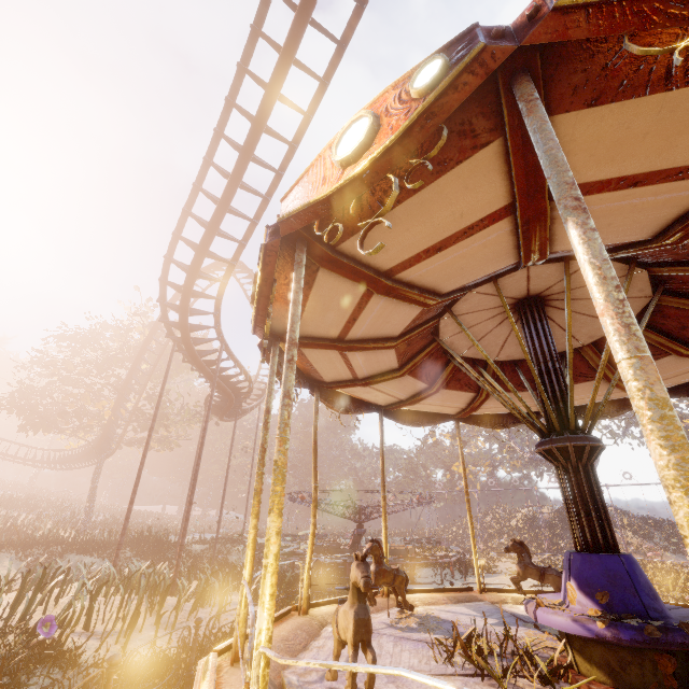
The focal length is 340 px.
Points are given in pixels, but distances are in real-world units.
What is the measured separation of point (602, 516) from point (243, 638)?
152 inches

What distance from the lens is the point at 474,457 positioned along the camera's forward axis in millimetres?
67562

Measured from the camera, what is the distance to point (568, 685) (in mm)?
3078

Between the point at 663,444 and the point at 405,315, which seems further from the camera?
the point at 405,315

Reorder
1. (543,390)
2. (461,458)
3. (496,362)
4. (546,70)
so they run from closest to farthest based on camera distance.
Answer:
(546,70), (543,390), (496,362), (461,458)

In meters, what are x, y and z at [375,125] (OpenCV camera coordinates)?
(0.20, -1.41, 2.21)

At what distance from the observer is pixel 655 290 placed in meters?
4.34

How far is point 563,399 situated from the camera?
4.39m

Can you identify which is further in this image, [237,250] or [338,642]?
[237,250]

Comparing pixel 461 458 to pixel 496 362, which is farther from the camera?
pixel 461 458

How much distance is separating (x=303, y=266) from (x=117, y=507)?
62544 millimetres

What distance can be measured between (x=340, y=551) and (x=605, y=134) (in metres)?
21.9

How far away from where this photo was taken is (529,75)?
190 cm

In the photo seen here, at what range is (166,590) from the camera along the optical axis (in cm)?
868

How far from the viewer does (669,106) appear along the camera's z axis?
6.72 ft

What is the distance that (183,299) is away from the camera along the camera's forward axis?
12602mm

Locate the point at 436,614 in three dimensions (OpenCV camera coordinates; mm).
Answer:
(1448, 4241, 5418)

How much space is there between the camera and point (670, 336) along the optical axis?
4863 mm

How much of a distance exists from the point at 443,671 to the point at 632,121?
15.6 ft

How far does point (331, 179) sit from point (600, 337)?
518cm

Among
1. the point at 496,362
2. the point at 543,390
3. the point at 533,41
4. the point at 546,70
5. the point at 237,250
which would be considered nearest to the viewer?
the point at 533,41

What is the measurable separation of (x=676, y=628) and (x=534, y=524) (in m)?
45.2

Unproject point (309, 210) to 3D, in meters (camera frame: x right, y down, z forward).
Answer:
(-0.27, -1.02, 2.63)
